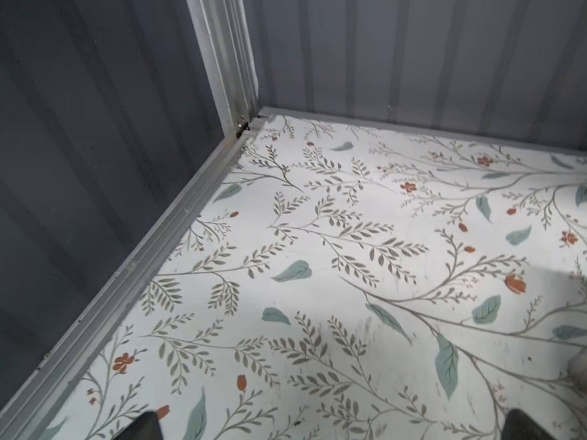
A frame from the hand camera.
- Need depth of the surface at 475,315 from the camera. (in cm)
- Roughly 23.4 centimetres
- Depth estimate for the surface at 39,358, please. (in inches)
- Roughly 12.1 inches
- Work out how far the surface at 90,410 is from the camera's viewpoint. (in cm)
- Roughly 22.7 centimetres
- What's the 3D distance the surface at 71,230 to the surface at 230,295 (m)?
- Roughly 0.153 metres
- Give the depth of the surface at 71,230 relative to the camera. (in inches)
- Roughly 12.4 inches
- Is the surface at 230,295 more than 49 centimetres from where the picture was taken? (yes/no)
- No
